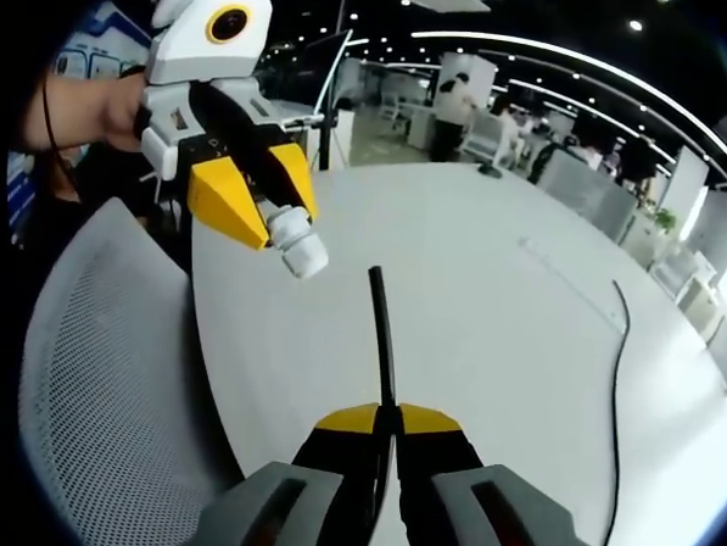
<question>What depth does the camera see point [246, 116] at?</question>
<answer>I'd estimate 0.121 m.</answer>
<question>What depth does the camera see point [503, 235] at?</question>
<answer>I'd estimate 0.481 m.</answer>
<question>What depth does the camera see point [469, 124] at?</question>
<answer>I'd estimate 2.588 m.</answer>
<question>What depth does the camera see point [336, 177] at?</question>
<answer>I'd estimate 0.608 m.</answer>
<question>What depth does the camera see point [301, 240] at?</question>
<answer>I'd estimate 0.107 m.</answer>
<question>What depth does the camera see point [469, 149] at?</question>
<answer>I'd estimate 2.539 m.</answer>
